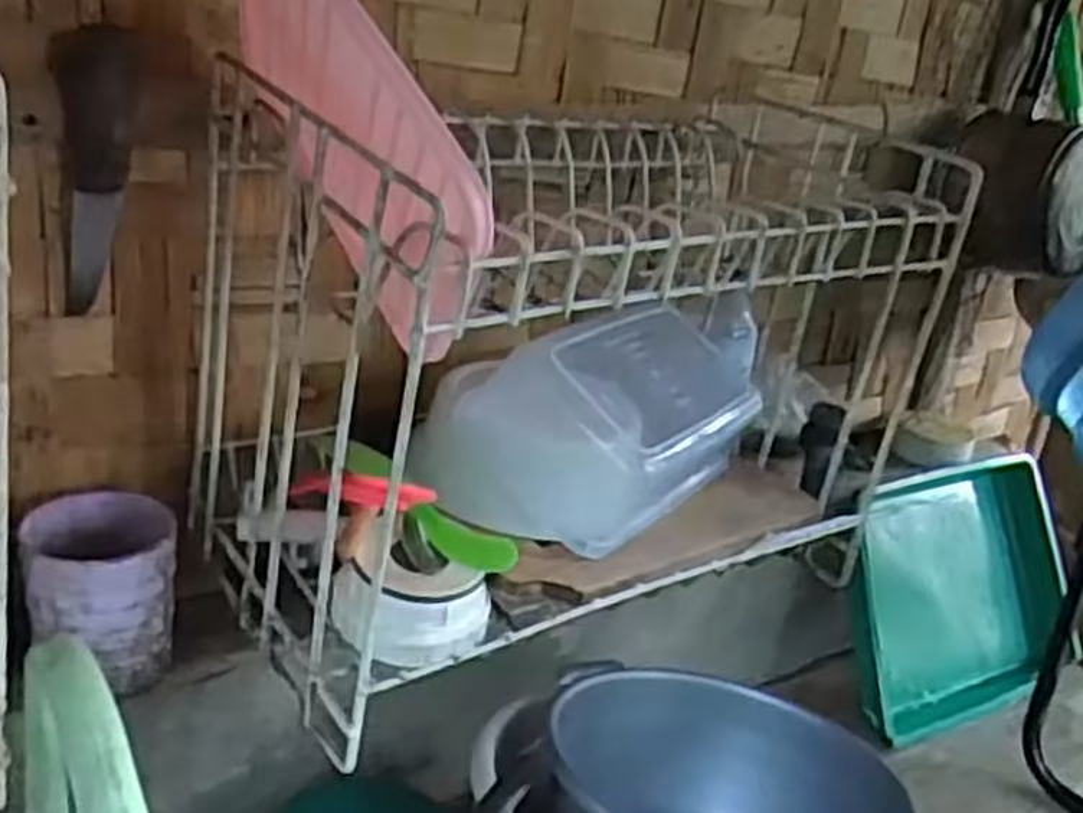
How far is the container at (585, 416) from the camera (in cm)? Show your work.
Edge pixels: (447, 514), (698, 325)
Physical size: about 21.8 cm
Size in pixels = sqrt((698 - 447)^2 + (514 - 325)^2) = 314 px
Focal length: about 1080 px
Distance = focal length * physical size / size in pixels = 1080 * 21.8 / 314 = 75.0 cm
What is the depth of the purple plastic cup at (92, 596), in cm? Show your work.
Edge pixels: (116, 490), (116, 694)
Physical size: about 12.1 cm
Size in pixels = 694 - 490 = 204 px
Distance = focal length * physical size / size in pixels = 1080 * 12.1 / 204 = 64.1 cm
